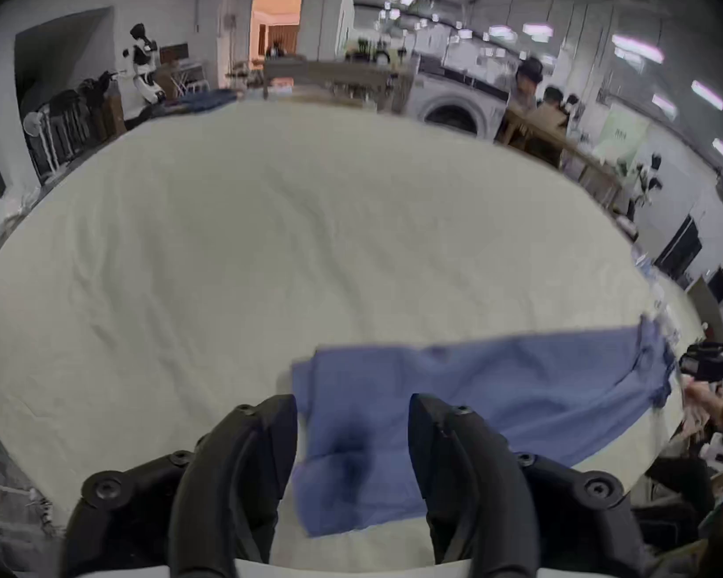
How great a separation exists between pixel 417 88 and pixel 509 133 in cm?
68.6

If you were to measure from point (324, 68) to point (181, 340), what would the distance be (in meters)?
1.491

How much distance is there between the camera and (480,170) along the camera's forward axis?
0.544 meters

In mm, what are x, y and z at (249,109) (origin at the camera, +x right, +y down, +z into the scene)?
(-346, -567, 605)

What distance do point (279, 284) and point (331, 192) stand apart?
17.2 cm

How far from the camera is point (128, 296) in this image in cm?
16.9

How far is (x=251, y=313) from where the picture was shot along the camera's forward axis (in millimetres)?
192

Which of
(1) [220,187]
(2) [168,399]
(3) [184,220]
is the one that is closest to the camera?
(2) [168,399]

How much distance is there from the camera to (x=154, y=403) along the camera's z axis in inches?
5.03

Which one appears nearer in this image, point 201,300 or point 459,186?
point 201,300

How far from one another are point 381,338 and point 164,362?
6.93 inches

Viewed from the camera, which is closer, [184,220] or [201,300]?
[201,300]

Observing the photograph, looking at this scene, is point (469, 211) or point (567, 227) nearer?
point (469, 211)

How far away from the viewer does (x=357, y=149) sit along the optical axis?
455 millimetres

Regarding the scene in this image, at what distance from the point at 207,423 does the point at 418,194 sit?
15.29 inches

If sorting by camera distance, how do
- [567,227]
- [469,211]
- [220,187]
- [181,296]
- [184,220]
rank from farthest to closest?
[567,227] → [469,211] → [220,187] → [184,220] → [181,296]

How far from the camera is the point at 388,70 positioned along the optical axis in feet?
3.365

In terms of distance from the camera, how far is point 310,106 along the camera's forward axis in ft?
2.310

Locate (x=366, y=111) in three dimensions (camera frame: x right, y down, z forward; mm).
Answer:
(25, -659, 779)

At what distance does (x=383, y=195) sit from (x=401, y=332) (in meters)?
0.219

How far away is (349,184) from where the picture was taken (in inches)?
13.75

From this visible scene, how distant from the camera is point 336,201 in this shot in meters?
0.312

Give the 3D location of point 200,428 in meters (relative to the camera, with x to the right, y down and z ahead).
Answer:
(-0.107, 0.095, 0.130)
